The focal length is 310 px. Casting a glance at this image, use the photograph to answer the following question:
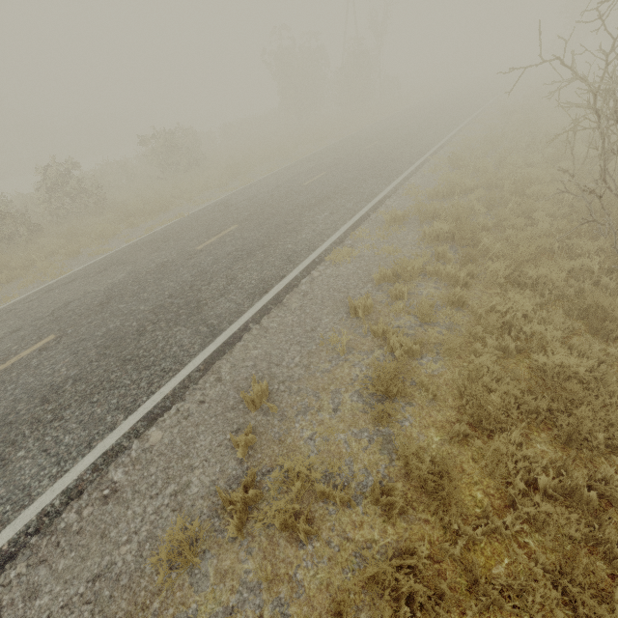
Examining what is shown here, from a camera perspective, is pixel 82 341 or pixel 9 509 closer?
pixel 9 509

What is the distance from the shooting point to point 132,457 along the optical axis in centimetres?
429

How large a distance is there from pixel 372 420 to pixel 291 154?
62.0ft

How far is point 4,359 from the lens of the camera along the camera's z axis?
20.5ft

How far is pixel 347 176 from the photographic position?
12.9m

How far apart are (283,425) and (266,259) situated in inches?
189

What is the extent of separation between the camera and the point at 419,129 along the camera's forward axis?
18.2 meters

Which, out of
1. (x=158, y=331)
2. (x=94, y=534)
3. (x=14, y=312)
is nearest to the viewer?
(x=94, y=534)

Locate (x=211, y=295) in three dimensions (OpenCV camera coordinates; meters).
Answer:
(-2.20, -0.30, 7.01)

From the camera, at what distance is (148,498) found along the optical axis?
3.82 metres

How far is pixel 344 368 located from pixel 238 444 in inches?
75.8

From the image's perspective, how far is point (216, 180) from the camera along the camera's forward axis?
17.7 m

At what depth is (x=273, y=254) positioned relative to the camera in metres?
8.21

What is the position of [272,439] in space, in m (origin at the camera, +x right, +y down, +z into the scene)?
(-0.49, 1.77, 4.17)

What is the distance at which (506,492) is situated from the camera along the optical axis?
11.2 feet

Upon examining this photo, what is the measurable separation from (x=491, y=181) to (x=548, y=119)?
8614 millimetres

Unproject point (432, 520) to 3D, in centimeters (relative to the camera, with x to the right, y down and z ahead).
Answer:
(131, 226, 329)

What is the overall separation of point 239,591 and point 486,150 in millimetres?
15429

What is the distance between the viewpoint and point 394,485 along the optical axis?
3.29 meters

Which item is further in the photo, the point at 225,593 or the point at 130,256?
the point at 130,256

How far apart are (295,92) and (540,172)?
89.2 feet

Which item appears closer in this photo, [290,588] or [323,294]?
[290,588]

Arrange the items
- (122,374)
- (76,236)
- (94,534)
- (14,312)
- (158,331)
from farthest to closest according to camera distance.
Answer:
(76,236) → (14,312) → (158,331) → (122,374) → (94,534)
